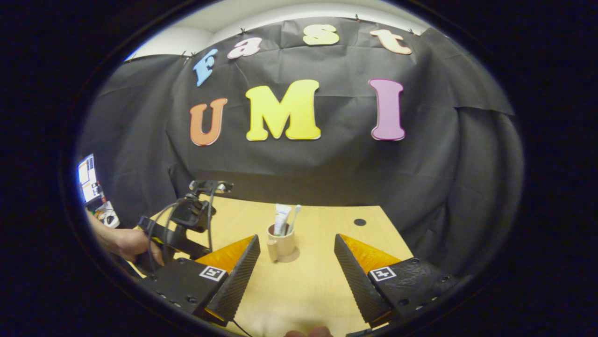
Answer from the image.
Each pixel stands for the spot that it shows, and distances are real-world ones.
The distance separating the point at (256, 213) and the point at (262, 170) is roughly 222 millimetres.
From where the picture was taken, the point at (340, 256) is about 120 millimetres away.
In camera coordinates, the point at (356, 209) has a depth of 627 millimetres.
